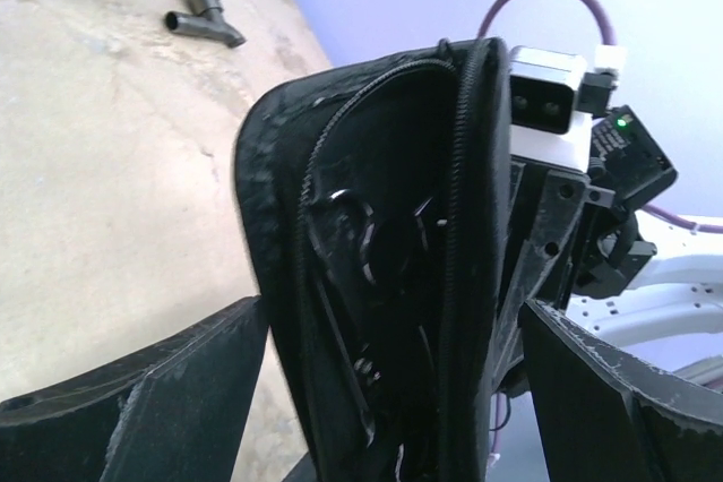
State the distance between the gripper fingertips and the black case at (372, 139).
5.2 centimetres
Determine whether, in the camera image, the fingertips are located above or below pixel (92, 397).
above
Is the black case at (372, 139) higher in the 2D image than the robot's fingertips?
yes
